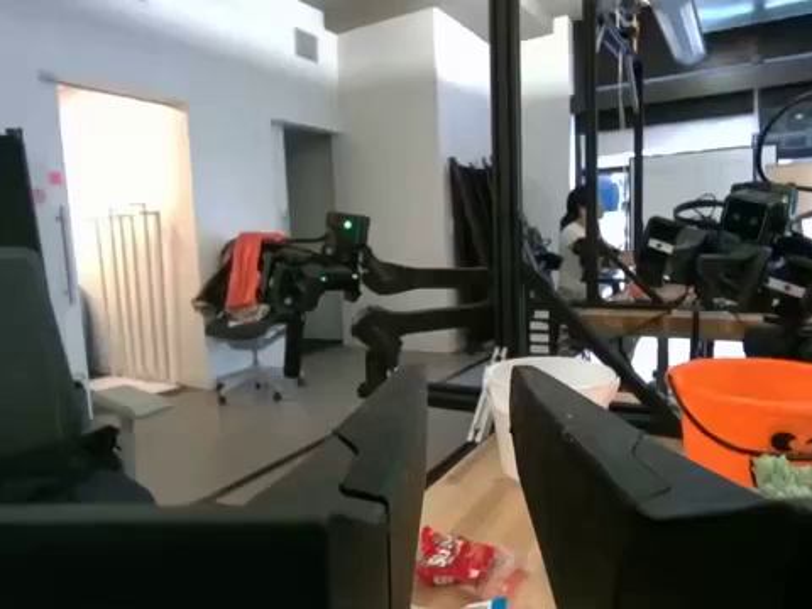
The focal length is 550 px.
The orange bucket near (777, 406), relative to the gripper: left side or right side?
right
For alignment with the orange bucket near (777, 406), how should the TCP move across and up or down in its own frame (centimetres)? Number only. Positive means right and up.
[26.4, -17.5]
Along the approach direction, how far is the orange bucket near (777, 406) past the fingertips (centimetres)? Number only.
28.3
